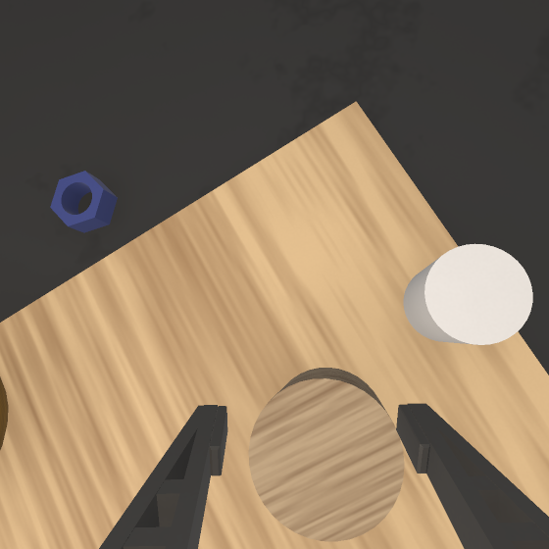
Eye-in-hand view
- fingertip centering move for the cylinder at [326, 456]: 0.2 in right and 0.6 in down.
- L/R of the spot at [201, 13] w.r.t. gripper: Left.
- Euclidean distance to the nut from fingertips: 5.0 in.
